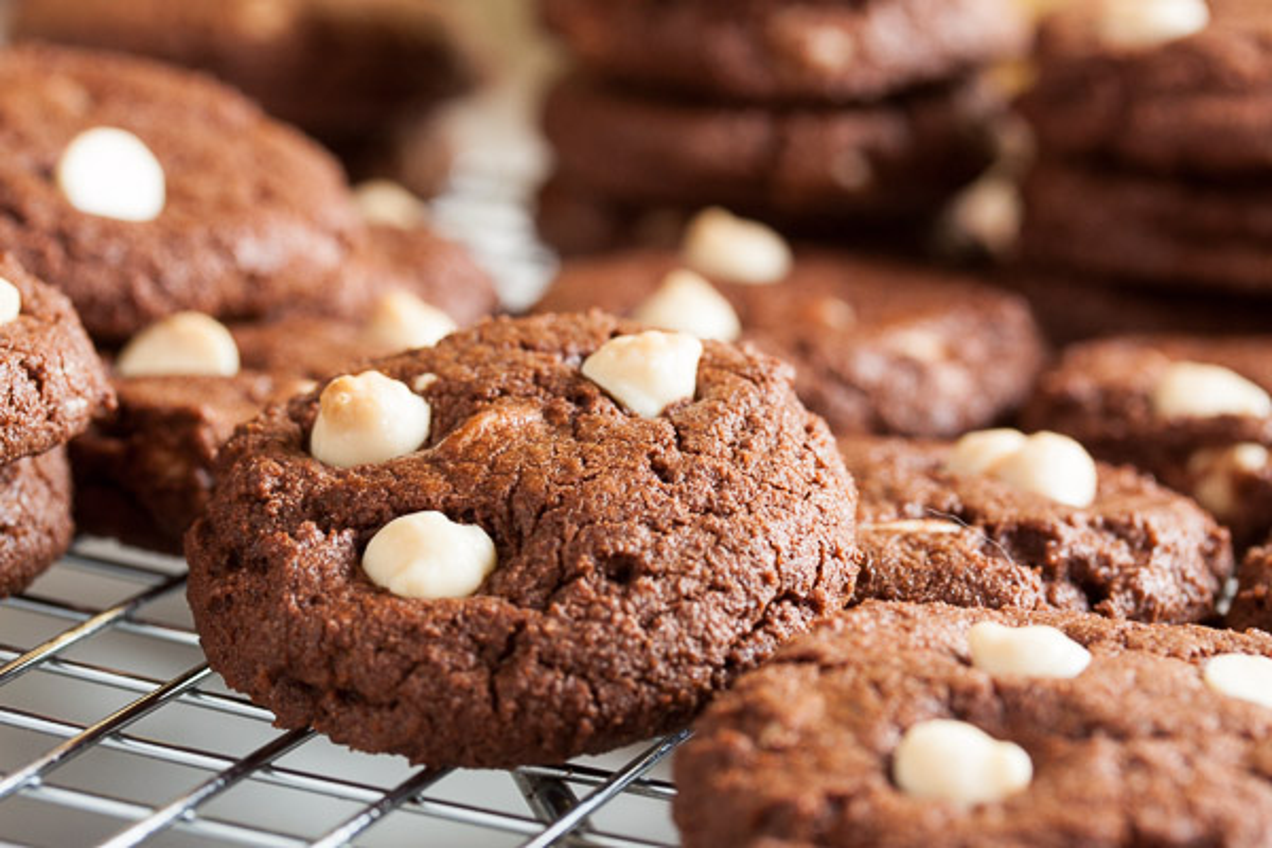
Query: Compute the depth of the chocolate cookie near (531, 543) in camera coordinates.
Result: 22.2 cm
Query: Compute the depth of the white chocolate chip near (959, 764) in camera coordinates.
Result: 19.6 cm
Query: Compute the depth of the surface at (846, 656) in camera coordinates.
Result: 21.1 cm
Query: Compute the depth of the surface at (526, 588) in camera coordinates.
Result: 21.9 cm
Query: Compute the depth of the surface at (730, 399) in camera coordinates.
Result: 23.4 cm
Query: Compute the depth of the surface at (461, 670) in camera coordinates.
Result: 21.4 cm
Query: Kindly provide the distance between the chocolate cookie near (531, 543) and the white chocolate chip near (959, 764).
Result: 4.7 cm
